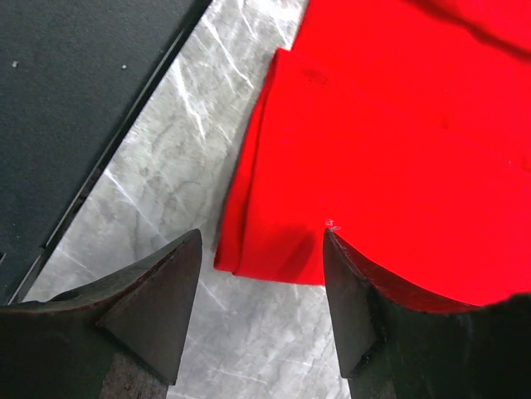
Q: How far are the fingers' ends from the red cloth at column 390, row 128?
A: 8.5 cm
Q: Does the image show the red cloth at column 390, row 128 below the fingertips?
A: no
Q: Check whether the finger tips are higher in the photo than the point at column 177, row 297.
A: yes
